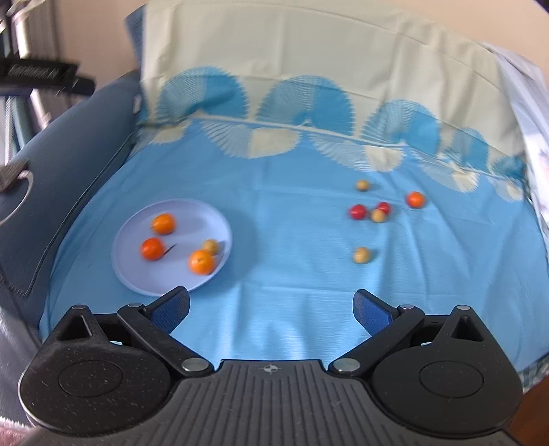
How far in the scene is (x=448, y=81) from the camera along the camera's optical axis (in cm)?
53.1

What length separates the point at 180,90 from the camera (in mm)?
581

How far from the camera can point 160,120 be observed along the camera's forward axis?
62.0 centimetres

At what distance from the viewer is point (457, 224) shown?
0.484 meters

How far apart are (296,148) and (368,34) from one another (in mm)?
387

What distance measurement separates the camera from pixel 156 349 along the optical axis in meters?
0.062

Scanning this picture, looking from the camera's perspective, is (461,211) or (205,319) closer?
(205,319)

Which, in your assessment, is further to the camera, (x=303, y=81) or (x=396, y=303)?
(x=303, y=81)

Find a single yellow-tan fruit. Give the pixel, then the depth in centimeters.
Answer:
(361, 255), 39.6 centimeters

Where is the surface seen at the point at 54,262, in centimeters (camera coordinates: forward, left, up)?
(33.9, 39.4, -6.0)

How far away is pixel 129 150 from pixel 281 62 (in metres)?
0.464

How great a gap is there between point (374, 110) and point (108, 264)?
2.402 feet

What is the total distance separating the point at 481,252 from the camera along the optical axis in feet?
1.418

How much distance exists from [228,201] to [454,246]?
0.476m

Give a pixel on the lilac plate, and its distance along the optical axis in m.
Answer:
(137, 274), 0.350 m

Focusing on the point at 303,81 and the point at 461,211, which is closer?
the point at 461,211

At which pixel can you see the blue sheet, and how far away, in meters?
(292,274), 0.386 meters

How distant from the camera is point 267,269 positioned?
389mm

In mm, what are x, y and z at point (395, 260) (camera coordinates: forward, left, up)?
(410, -216, -54)

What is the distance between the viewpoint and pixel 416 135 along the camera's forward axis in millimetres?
640

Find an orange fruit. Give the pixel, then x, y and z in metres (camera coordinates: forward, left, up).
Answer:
(415, 199), at (0.496, -0.314, 0.066)
